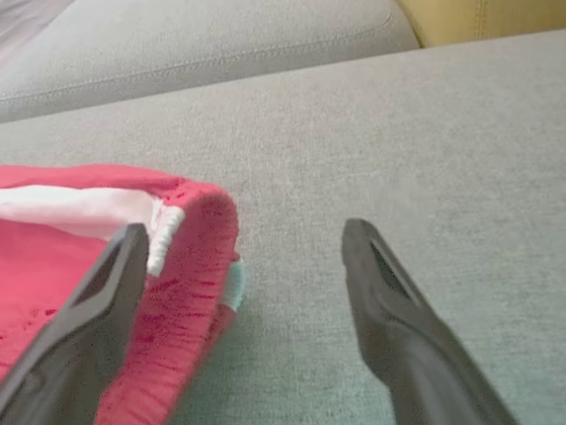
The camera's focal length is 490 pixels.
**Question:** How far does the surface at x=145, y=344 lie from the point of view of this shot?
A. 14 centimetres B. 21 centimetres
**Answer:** A

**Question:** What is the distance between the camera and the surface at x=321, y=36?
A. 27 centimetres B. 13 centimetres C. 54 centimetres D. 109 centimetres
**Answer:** C

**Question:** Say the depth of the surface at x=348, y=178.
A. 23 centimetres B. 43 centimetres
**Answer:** A

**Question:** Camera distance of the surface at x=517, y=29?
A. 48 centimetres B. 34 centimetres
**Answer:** A

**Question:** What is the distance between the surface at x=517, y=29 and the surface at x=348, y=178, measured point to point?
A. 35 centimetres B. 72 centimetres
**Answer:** A

